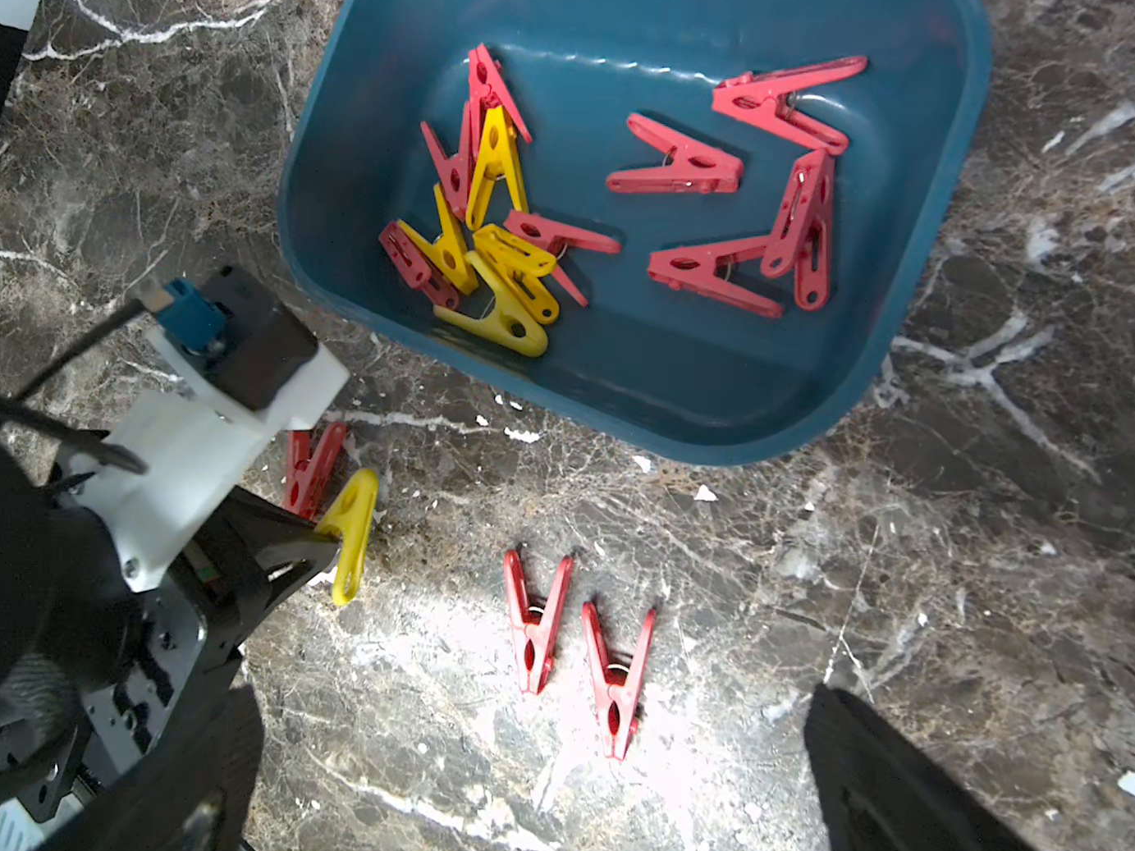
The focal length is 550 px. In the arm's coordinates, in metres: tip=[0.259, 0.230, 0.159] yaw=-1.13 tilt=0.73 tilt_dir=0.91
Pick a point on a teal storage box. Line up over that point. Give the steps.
Teal storage box: pixel (958, 20)
Going straight down, the gripper lands at: (664, 587)
Offset right in the image ≈ 0.099 m
Offset up in the image ≈ 0.160 m
Image right, in the arm's axes = (cos(yaw), sin(yaw)) = (cos(-1.13), sin(-1.13)) = (0.427, -0.904)
Image up, in the arm's axes = (-sin(yaw), cos(yaw)) = (0.904, 0.427)
Move = offset right · image right + offset up · image up = 0.099 · (0.427, -0.904) + 0.160 · (0.904, 0.427) = (0.187, -0.021) m
Goal = tip + move = (0.259, 0.230) + (0.187, -0.021) = (0.446, 0.209) m
Length of the move = √(0.187² + (-0.021)²) = 0.188 m
Lined up to begin with (within 0.02 m)? 0.188 ≥ 0.02, so no
